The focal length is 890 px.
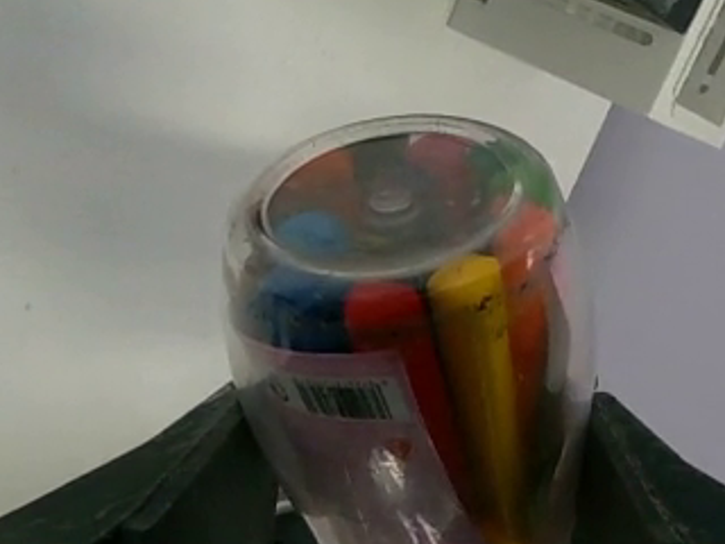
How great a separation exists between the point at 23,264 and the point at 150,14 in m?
0.111

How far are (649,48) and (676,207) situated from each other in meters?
0.281

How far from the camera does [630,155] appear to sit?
67.6cm

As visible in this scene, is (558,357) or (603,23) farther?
(603,23)

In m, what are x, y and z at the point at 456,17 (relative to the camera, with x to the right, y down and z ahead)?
(0.050, -0.135, 0.472)

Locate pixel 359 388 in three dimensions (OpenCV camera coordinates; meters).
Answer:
(0.000, 0.014, 0.110)

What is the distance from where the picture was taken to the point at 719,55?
465 millimetres

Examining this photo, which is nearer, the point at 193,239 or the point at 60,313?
the point at 60,313

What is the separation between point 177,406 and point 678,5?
311 mm

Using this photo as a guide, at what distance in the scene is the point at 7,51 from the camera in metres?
0.325

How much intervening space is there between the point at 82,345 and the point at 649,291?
431 mm

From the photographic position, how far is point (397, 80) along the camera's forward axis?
46.8 cm

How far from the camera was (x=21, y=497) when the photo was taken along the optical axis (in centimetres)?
42.9

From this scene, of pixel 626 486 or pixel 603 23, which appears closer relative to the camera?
pixel 626 486

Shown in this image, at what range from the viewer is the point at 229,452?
11.5 centimetres

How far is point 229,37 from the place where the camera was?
15.15 inches

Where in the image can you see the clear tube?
[399,343]

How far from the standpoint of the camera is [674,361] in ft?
2.156
